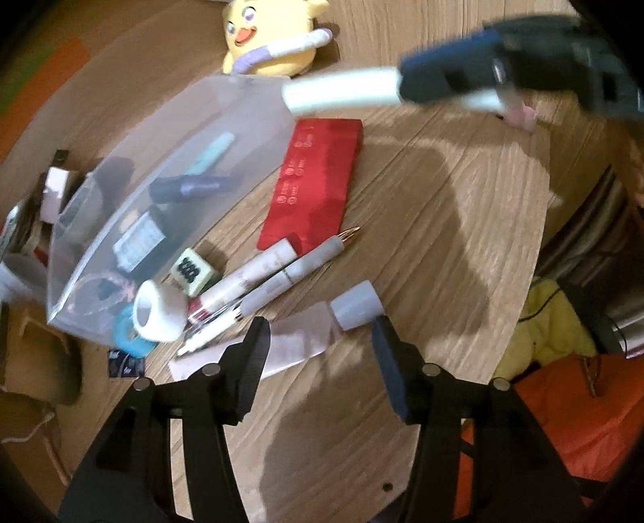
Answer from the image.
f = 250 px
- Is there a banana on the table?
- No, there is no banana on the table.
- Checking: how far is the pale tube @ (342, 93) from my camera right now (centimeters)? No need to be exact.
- 9 centimeters
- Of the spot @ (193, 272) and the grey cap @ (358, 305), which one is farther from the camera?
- the spot @ (193, 272)
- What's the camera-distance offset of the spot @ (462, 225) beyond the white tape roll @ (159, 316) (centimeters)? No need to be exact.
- 3 centimeters
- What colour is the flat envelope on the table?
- The envelope is red.
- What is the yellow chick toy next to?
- The yellow chick toy is next to the clear plastic bin.
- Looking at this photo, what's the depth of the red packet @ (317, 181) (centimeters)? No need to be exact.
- 17 centimeters
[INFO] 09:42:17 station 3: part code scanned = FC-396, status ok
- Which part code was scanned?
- The scanned part code was FC-396.
